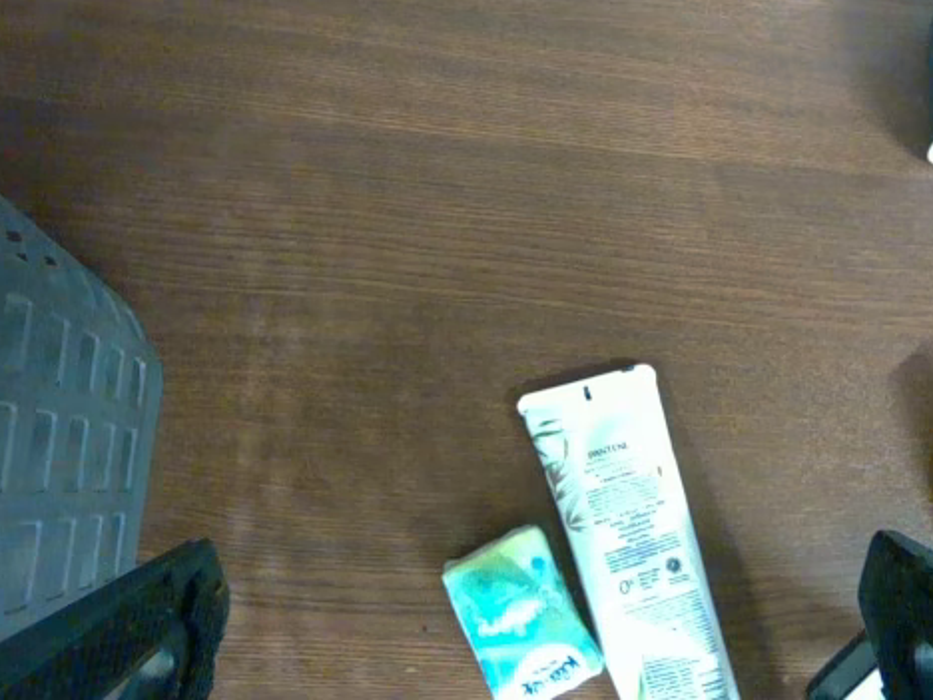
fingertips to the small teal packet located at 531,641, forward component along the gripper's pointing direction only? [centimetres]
About 14.0 centimetres, forward only.
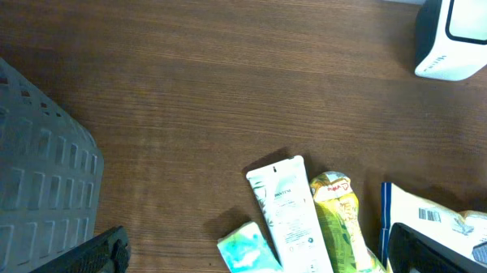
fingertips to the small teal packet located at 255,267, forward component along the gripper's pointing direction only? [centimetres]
About 14.0 centimetres, forward only.
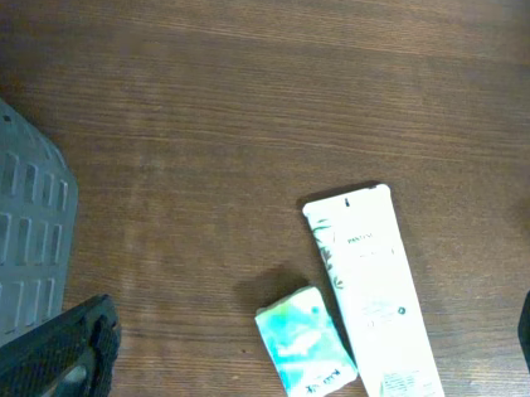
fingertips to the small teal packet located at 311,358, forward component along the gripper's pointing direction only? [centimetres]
About 14.0 centimetres, forward only.
